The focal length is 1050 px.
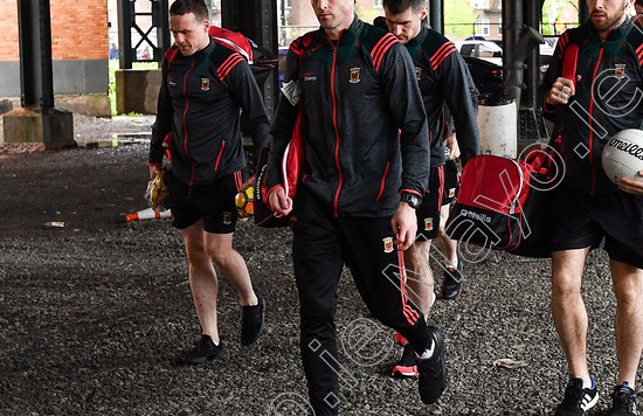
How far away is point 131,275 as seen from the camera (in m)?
8.99

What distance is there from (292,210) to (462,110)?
58.0 inches

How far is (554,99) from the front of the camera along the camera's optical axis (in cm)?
496

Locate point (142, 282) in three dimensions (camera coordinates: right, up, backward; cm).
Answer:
(-146, -60, -868)

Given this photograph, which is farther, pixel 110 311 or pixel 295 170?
pixel 110 311

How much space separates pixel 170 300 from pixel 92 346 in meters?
1.30

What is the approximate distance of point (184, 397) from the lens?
5.57 metres

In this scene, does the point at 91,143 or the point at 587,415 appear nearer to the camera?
the point at 587,415

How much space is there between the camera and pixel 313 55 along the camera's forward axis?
15.3ft

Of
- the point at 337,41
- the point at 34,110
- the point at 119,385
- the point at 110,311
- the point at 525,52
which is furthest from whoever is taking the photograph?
the point at 34,110

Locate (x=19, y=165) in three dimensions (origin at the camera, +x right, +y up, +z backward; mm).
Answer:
(-5178, 736, -18381)

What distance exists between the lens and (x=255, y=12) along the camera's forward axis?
13.6 meters

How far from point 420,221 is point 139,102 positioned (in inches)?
1051

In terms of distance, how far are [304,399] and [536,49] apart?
12.9m

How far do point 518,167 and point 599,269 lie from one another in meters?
3.99

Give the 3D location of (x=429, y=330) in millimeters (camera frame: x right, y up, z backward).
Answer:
(519, -586, -5031)

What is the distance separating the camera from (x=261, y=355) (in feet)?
20.8

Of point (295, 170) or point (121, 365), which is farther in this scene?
point (121, 365)

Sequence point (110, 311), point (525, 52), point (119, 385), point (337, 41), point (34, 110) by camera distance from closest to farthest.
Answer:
point (337, 41) → point (119, 385) → point (110, 311) → point (525, 52) → point (34, 110)

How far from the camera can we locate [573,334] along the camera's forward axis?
497cm

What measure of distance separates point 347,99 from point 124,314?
351 cm

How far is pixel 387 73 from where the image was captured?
15.0ft

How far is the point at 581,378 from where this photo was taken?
4976 mm
